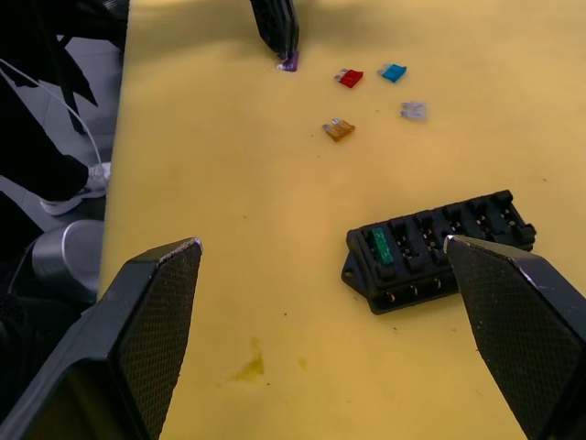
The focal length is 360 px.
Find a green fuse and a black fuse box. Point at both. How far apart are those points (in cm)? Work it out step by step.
Green fuse: at (381, 247), depth ≈ 18.3 cm
Black fuse box: at (397, 266), depth ≈ 18.1 cm
Gap across the image ≈ 1.2 cm
Depth gap = 18.3 - 18.1 = 0.2 cm
Straight-line distance = √(gap across the image² + depth gap²) = √(1.2² + 0.2²) = 1.2 cm
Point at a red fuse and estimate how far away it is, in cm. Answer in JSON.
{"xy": [351, 77], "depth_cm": 28.3}
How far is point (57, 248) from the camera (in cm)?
35.6
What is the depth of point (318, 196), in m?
0.234
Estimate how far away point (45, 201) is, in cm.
105.2
